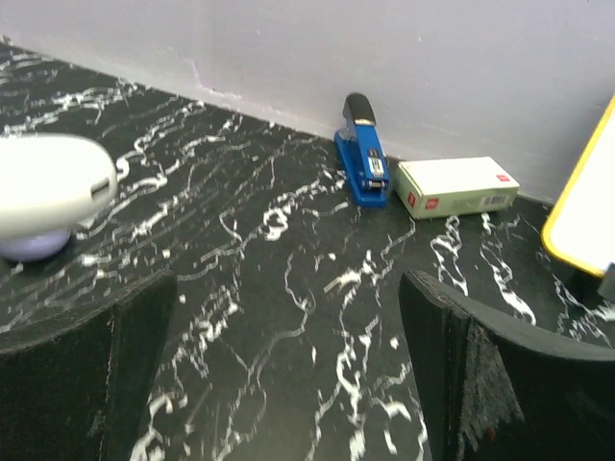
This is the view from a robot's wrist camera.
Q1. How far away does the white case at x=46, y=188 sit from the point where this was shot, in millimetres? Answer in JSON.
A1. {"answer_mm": 100}

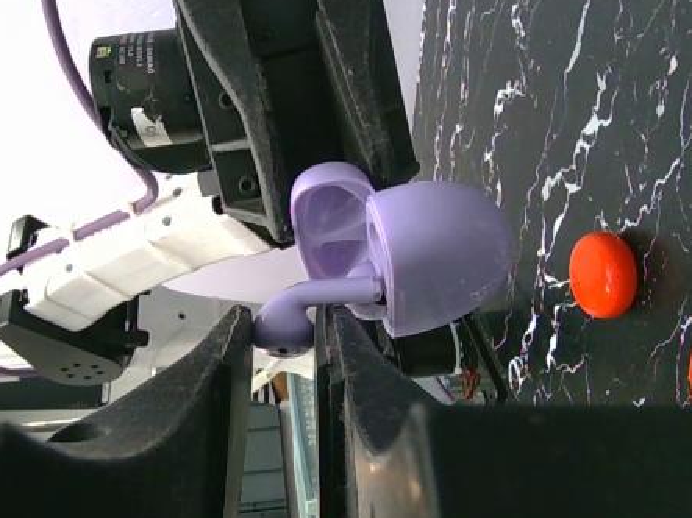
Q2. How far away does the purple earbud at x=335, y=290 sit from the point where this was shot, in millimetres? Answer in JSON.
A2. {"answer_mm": 143}

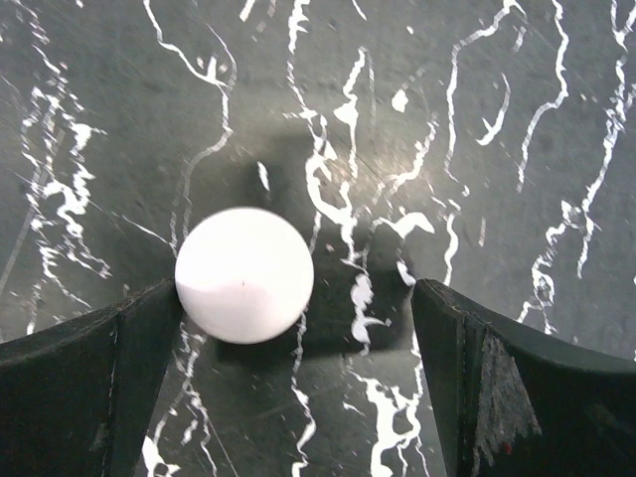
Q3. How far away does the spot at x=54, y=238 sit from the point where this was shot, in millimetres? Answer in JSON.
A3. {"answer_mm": 146}

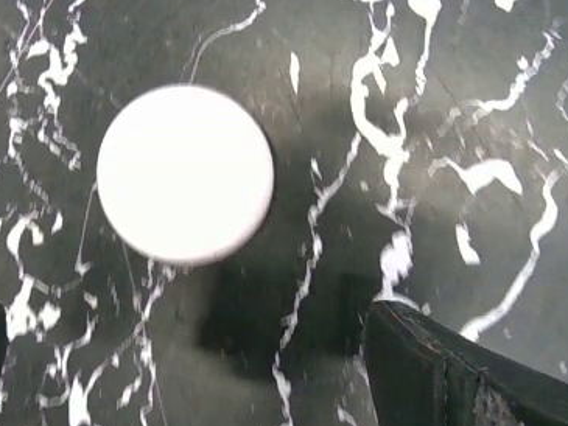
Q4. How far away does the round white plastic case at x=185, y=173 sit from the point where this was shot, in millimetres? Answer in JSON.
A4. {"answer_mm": 162}

